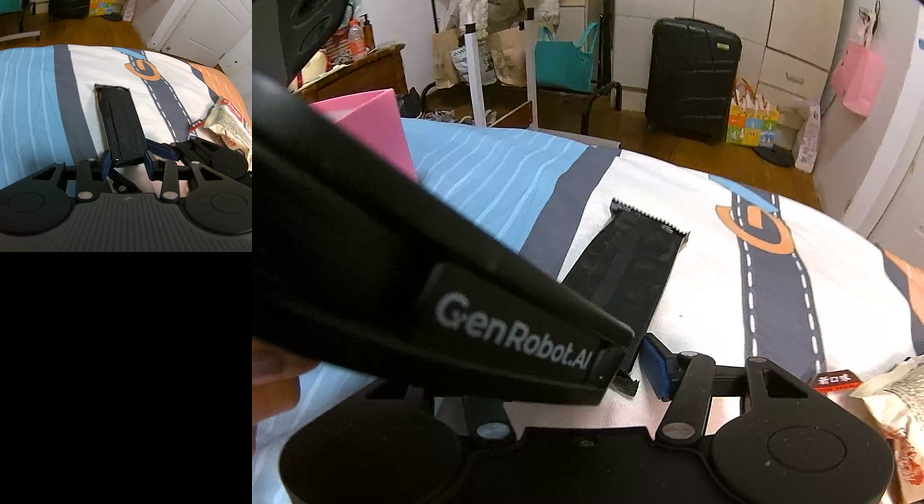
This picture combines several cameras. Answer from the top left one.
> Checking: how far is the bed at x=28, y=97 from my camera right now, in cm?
About 17.2 cm
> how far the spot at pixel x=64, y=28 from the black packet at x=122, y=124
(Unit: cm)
About 113.1 cm
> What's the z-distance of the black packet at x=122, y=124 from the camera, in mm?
About 159 mm
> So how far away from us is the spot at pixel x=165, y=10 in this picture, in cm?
About 78.0 cm
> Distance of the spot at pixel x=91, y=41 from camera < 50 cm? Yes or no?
No
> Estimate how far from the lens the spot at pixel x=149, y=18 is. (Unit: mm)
About 954 mm
